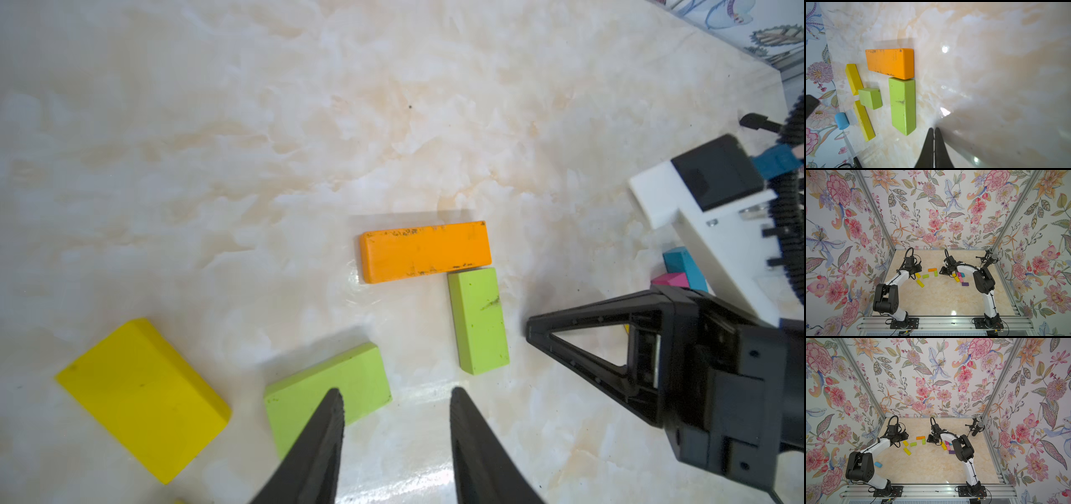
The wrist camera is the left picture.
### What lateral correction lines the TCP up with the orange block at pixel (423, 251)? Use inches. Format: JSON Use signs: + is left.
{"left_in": -0.6}

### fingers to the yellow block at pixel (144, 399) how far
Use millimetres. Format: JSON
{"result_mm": 111}

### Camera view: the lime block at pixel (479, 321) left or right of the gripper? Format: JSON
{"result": "right"}

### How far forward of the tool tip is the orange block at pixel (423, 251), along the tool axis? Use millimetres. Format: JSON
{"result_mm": 91}

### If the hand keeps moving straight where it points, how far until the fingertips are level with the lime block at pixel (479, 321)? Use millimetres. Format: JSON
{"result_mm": 78}

